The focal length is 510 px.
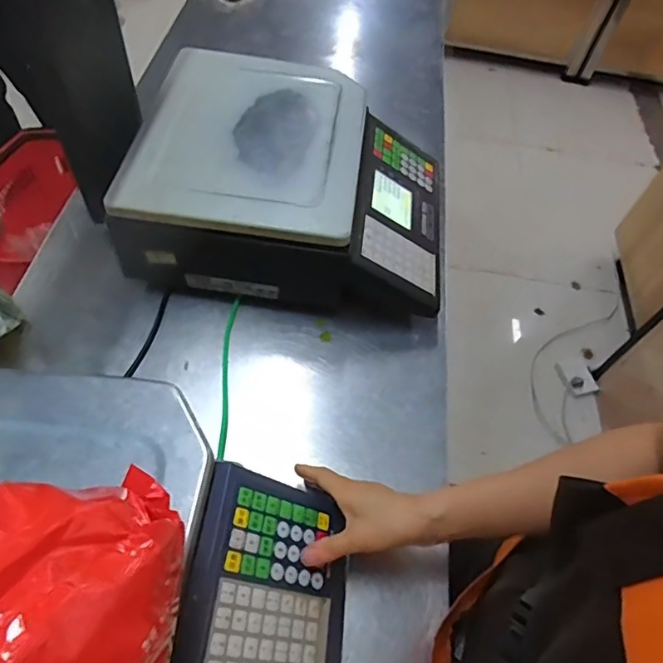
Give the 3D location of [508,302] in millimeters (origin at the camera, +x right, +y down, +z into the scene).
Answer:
(713, -115, 2053)

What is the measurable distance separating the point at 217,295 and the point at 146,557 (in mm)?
476

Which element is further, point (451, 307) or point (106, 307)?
point (451, 307)

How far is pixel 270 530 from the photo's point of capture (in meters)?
0.470

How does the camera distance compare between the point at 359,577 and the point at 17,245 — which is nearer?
the point at 359,577

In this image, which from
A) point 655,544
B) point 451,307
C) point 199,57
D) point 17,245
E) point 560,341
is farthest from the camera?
point 451,307

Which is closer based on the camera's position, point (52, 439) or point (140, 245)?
point (52, 439)

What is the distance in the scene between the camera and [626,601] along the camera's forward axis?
0.763 ft

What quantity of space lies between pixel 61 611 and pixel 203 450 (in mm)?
219

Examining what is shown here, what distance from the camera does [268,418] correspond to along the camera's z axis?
65.1 cm

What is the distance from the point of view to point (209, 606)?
411mm

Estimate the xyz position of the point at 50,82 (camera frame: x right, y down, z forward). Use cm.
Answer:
(-33.9, -30.0, 61.7)

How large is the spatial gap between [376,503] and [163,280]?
42.9cm

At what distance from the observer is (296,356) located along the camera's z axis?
69.7cm

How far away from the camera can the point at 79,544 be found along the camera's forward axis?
27.4 centimetres

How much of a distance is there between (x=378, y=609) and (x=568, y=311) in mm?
1747

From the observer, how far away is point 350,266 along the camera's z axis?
0.640 meters

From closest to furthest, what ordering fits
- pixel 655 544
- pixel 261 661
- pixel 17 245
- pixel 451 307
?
1. pixel 655 544
2. pixel 261 661
3. pixel 17 245
4. pixel 451 307

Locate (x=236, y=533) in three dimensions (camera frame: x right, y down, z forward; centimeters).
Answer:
(-8.3, 17.6, 44.5)

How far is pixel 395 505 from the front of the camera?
0.466m

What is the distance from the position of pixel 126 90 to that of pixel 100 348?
0.362 metres

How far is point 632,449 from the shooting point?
0.389 meters

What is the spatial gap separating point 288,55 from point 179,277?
2.605ft
